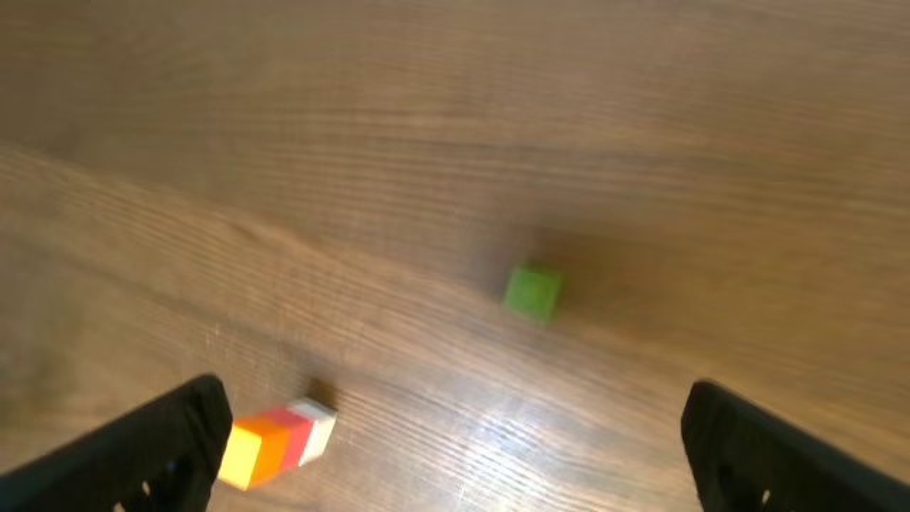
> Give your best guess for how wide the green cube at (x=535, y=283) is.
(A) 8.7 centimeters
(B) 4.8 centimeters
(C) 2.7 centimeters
(C) 2.7 centimeters
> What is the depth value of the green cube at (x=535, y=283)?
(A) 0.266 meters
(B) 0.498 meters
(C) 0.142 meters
(A) 0.266 meters
